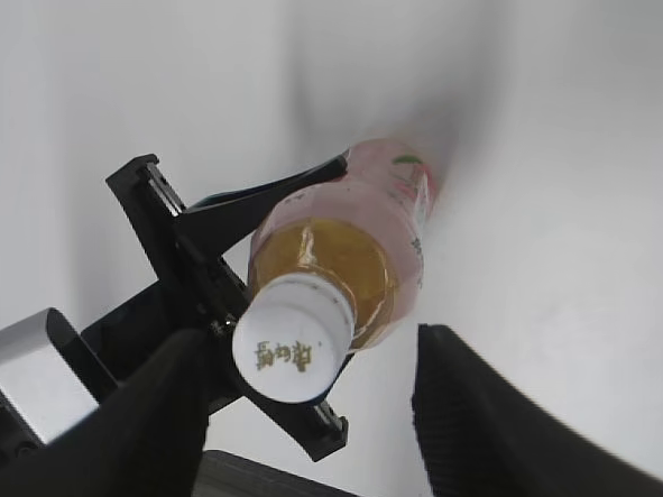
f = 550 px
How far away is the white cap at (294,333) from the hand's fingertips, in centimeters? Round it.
It's 2 centimeters.
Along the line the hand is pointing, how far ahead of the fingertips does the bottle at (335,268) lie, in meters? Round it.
I'd say 0.05 meters.
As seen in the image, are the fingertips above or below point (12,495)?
In the image, the fingertips are above point (12,495).
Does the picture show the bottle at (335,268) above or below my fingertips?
The bottle at (335,268) appears above the fingertips in the picture.
